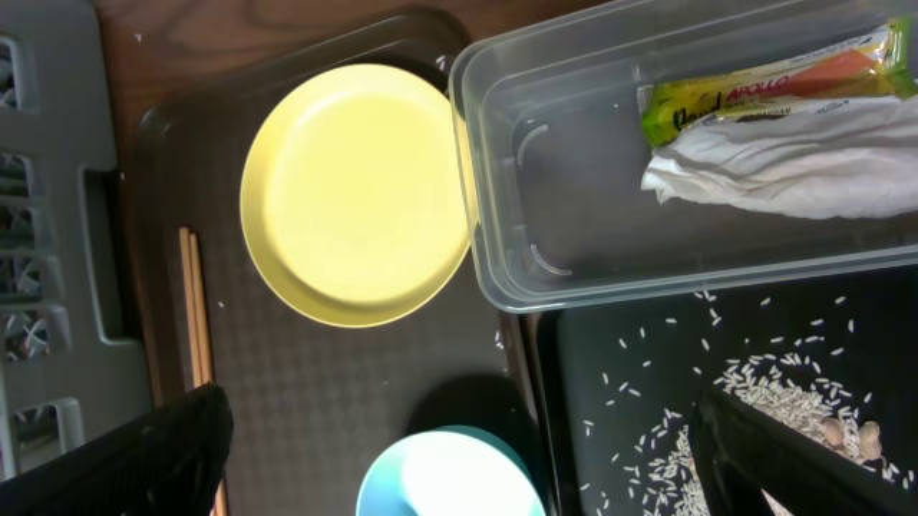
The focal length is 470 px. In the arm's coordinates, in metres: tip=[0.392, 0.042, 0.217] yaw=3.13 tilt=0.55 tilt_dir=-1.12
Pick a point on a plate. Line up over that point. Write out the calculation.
Plate: pixel (352, 209)
Spot straight below the gripper: (543, 327)
Error right in the picture ≈ -0.140 m
Error up in the picture ≈ 0.083 m
Picture right, in the arm's axes = (cos(yaw), sin(yaw)) = (cos(3.13), sin(3.13)) = (-1.000, 0.012)
Picture up, in the arm's axes = (-sin(yaw), cos(yaw)) = (-0.012, -1.000)
Move = error right * picture right + error up * picture up = -0.140 * (-1.000, 0.012) + 0.083 * (-0.012, -1.000) = (0.139, -0.085) m
Goal = tip + move = (0.392, 0.042) + (0.139, -0.085) = (0.531, -0.043) m
Length of the move = sqrt(0.139^2 + (-0.085)^2) = 0.163 m
Lined up before the move (within 0.02 m)? 0.163 >= 0.02, so no
